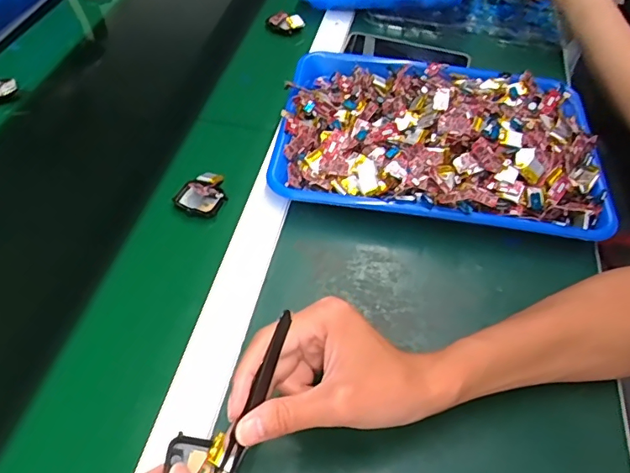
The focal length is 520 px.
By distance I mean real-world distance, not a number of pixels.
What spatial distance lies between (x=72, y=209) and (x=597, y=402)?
2.15m

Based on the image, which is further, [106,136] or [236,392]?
[106,136]

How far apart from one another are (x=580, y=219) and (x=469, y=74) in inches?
9.13

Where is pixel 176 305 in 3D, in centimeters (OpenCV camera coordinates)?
(-12.1, 6.0, 45.1)

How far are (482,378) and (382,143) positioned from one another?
0.27 metres

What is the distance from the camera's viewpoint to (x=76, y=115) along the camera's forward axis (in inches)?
86.56

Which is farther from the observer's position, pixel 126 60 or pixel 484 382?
pixel 126 60

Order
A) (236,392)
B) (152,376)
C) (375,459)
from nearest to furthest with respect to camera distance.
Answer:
(236,392)
(375,459)
(152,376)

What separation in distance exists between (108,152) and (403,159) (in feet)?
6.85

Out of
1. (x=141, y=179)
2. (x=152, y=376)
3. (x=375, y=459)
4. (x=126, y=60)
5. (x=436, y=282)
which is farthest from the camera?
(x=141, y=179)

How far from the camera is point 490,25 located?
29.21 inches

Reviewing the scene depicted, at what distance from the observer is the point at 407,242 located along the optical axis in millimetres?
491

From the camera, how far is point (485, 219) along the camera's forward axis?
47.0 cm

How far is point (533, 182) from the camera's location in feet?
1.56

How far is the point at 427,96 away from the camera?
0.57m

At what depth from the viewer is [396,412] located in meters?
0.32

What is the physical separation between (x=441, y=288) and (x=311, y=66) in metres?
0.32

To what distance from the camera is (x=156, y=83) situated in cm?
217.2

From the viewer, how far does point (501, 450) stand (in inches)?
14.64

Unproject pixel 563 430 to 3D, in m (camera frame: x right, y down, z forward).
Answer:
(0.184, 0.144, 0.381)

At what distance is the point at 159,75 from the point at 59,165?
1.855ft

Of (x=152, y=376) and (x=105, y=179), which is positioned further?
(x=105, y=179)

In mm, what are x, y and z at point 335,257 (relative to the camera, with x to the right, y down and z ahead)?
(19, 19, 470)
